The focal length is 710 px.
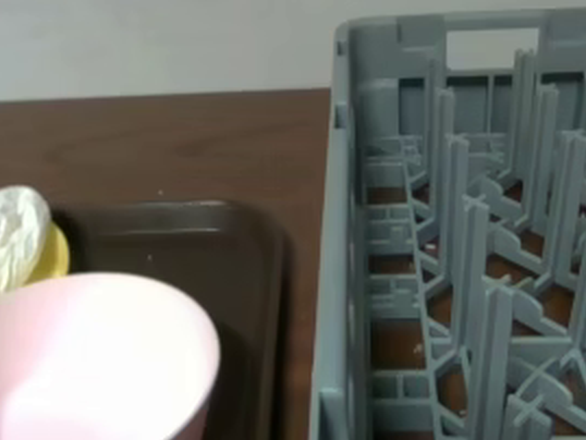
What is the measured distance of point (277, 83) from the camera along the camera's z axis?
0.602 m

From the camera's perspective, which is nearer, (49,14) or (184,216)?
(184,216)

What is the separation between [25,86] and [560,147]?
0.475 m

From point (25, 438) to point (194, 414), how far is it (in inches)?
3.53

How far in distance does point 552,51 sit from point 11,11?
42.8 centimetres

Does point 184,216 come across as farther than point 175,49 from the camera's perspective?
No

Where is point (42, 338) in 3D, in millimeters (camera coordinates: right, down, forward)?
(-110, 52, 316)

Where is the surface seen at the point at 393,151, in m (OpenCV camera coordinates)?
(0.068, -0.047, 0.475)

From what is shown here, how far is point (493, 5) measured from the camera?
0.552 meters

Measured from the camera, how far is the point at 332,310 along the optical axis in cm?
21.6

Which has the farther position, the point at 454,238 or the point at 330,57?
the point at 330,57

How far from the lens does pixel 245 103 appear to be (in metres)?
0.589

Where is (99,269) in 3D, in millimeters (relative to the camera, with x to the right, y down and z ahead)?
(-111, 28, 408)

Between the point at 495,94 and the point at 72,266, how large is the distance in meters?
0.290

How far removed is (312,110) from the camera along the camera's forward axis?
57.2cm

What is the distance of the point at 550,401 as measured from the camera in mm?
291

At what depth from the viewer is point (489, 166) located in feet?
1.486

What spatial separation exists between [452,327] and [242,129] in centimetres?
28.1

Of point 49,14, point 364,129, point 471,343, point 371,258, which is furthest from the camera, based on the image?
point 49,14

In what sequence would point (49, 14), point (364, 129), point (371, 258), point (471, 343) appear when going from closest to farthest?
point (471, 343) → point (371, 258) → point (364, 129) → point (49, 14)

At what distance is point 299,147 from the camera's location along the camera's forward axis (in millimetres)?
518

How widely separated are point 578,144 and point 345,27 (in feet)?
0.586

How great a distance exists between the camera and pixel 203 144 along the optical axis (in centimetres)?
53.2
